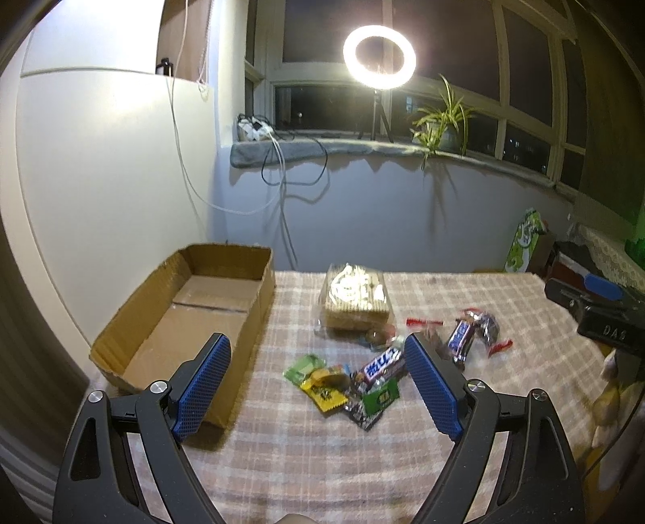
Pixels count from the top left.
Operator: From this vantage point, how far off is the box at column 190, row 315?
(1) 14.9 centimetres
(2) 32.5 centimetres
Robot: 2
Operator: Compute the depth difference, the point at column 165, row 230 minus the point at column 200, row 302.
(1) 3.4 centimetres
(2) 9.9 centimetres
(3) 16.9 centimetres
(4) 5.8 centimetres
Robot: 2
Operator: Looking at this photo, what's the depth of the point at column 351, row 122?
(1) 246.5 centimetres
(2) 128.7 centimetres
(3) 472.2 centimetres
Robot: 2
